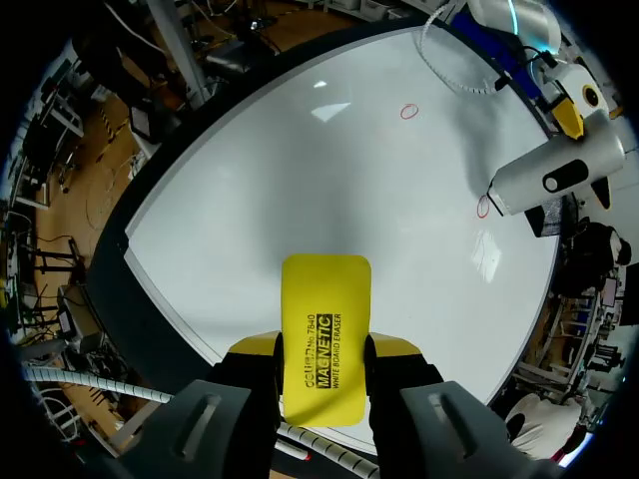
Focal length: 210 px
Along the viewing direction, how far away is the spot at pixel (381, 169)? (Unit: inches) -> 8.2 inches
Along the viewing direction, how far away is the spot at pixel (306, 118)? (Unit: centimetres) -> 20.5 centimetres
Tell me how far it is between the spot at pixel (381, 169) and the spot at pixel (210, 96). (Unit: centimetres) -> 93.3 centimetres
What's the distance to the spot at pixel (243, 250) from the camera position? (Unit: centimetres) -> 18.7 centimetres
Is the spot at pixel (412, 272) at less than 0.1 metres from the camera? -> No
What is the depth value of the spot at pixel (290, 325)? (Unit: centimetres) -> 9.7 centimetres
